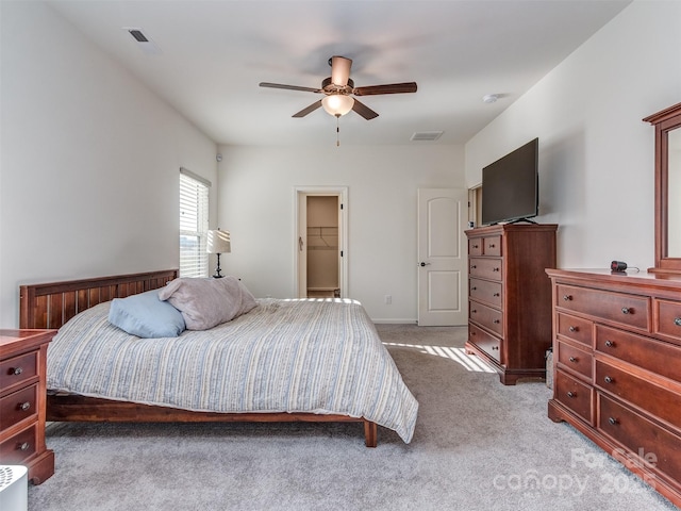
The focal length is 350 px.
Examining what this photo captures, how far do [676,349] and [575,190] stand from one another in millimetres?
1716

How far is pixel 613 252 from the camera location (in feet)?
7.95

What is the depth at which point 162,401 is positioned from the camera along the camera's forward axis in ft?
6.38

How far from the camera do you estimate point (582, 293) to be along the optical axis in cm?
200

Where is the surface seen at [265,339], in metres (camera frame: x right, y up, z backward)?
(-0.44, -0.48, -2.05)

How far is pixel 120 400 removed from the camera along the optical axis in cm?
197

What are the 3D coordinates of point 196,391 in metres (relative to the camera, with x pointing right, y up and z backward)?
(-0.79, -0.74, -1.92)

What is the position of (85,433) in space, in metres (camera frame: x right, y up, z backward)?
(-1.53, -1.07, -2.12)

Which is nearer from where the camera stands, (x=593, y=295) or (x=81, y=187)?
(x=593, y=295)

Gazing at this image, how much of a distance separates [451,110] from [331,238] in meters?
3.94

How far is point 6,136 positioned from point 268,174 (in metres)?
3.43

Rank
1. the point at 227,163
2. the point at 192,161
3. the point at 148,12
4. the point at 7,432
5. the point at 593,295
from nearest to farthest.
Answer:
the point at 7,432 → the point at 593,295 → the point at 148,12 → the point at 192,161 → the point at 227,163

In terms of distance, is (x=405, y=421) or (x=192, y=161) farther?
(x=192, y=161)

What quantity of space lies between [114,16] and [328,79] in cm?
149

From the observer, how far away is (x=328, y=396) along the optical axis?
75.2 inches

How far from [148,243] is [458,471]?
3.16 metres

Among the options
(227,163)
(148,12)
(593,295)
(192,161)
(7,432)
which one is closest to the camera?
(7,432)

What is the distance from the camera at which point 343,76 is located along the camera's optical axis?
2701 millimetres

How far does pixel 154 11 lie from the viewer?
89.4 inches

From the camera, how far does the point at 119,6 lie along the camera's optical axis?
2.22m

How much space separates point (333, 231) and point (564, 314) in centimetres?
548

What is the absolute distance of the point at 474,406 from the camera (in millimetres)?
2492
